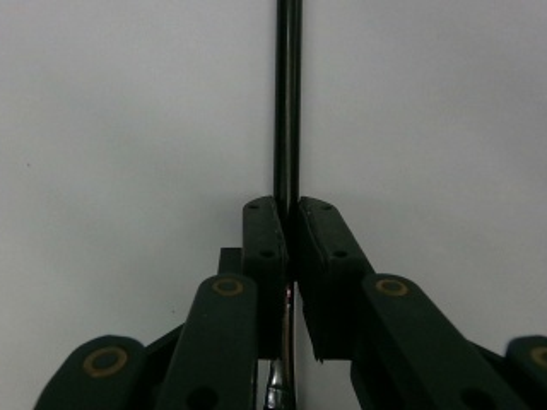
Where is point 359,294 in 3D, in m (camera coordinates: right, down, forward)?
(0.016, 0.017, 0.072)

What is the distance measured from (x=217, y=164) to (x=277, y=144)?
0.019 meters

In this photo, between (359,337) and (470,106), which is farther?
(470,106)

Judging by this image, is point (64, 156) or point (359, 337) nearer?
point (359, 337)

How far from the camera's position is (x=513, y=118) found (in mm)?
113

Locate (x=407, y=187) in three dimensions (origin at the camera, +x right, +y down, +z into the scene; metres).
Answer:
(0.040, -0.005, 0.112)

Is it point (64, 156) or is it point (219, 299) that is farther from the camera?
point (64, 156)

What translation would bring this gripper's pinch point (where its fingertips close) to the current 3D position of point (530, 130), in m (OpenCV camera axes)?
(0.073, -0.028, 0.000)

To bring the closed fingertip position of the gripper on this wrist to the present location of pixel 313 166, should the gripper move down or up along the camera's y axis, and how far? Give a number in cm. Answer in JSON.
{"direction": "up", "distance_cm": 1.8}

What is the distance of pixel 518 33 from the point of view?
0.367 ft

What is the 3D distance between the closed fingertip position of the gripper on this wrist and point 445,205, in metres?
0.048

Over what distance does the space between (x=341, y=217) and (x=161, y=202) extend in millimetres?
55

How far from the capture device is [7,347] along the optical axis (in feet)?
0.360

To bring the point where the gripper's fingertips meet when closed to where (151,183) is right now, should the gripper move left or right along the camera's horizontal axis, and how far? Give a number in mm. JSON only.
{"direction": "left", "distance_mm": 40}

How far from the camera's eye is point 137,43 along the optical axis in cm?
10.8

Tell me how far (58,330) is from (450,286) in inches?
4.71

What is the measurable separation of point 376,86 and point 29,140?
0.105 metres

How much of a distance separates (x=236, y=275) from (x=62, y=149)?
74 mm

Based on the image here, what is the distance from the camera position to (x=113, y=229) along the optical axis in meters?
0.110

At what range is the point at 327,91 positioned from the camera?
11.1 centimetres

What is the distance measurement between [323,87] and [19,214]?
0.099 meters

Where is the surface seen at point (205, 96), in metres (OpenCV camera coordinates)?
(-0.020, -0.032, 0.110)

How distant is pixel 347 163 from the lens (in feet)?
0.366

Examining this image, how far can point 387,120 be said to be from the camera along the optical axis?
0.366 ft

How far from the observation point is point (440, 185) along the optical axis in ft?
0.370
